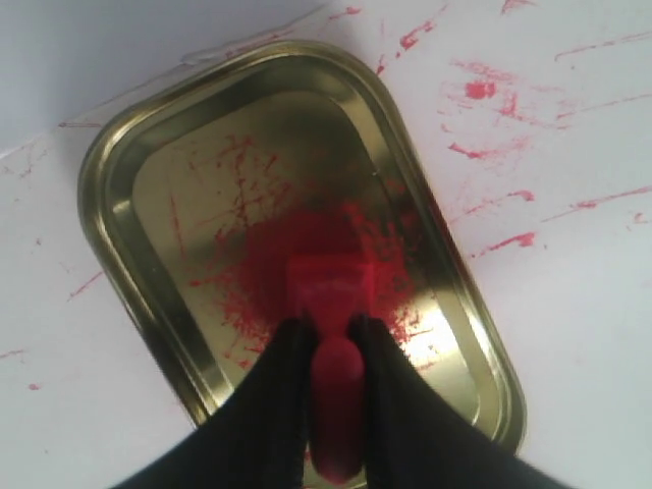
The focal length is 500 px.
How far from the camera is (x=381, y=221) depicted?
0.447 ft

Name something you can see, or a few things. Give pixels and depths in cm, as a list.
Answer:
- shallow gold tin lid (153, 163): 13.5 cm
- red stamp (328, 295): 11.2 cm

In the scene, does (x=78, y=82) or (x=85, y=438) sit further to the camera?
(x=85, y=438)

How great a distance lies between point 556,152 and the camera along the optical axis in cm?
13.4

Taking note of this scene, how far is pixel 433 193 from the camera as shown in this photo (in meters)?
0.14

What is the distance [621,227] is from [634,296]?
0.067ft

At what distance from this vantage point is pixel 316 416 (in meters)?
0.10

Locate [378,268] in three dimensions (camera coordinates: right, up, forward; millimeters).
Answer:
(15, -13, 139)

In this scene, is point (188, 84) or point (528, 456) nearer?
point (188, 84)

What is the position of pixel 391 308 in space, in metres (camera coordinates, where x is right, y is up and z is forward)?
(0.019, -0.024, 0.141)

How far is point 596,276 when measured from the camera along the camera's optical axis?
14.0 centimetres

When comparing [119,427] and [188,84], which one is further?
[119,427]

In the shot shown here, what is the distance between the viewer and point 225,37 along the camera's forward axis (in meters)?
0.13

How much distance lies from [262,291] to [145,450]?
0.06 meters

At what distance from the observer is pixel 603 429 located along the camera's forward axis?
14.9 cm

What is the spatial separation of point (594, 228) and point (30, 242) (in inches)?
6.14

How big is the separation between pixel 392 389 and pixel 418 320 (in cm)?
5.9

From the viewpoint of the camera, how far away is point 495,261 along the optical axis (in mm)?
141
